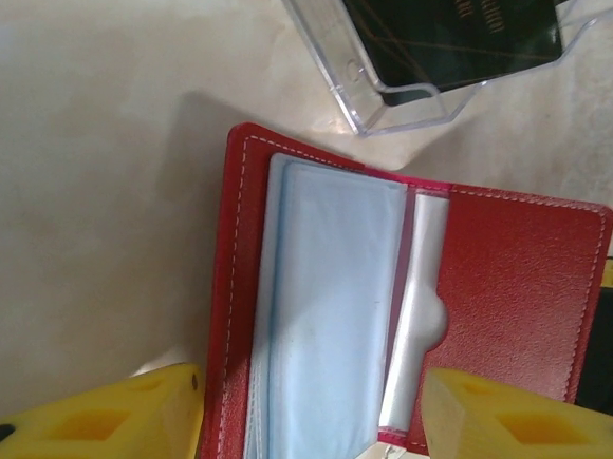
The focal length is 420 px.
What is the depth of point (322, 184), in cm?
10.8
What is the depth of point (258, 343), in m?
0.10
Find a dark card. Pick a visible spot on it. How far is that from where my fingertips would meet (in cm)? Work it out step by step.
Where the fingertips would meet: pixel (313, 386), depth ≈ 9.4 cm
Dark card: pixel (449, 33), depth ≈ 11.4 cm
Forward = object depth - fingertip depth = 11.4 - 9.4 = 2.0 cm
Right of the fingertips ≈ 3.8 cm
Down from the fingertips ≈ -9.0 cm
Straight-line distance = √(forward² + right² + down²) = √(2.0² + 3.8² + (-9.0)²) = 10.0 cm
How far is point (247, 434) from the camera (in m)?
0.10
